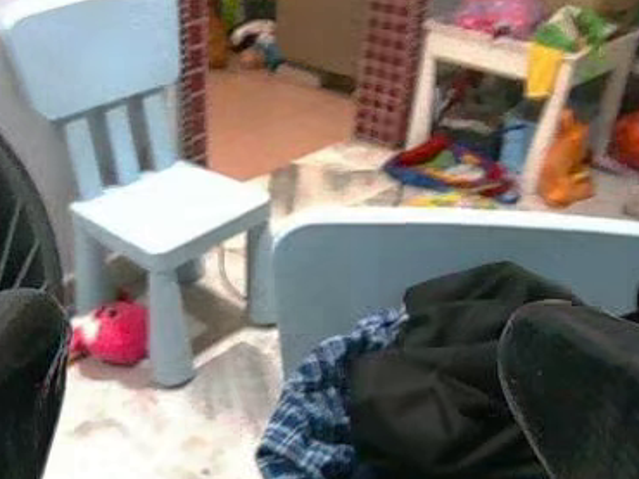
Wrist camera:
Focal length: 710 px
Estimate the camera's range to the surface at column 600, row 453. Around 0.082 meters.
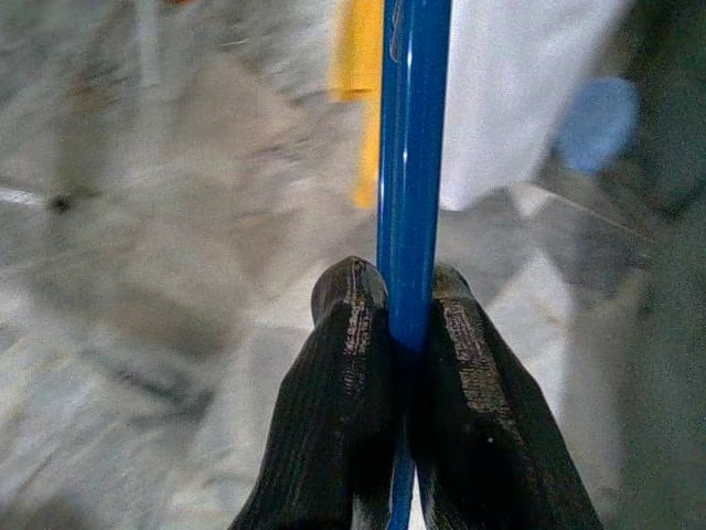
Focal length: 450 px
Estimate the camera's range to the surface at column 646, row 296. Around 0.879 meters.
